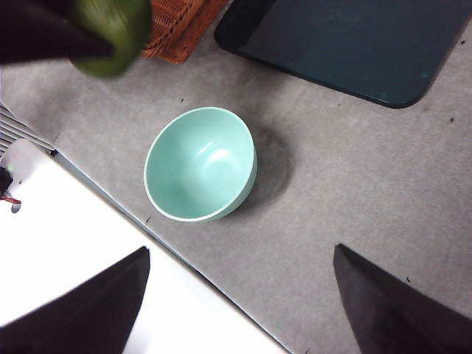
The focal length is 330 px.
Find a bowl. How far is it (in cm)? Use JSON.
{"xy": [200, 164], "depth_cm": 38.0}
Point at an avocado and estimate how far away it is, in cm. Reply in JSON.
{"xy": [111, 33], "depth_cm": 17.8}
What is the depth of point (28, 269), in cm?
43.3
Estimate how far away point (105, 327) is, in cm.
9.0
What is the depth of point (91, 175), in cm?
44.6
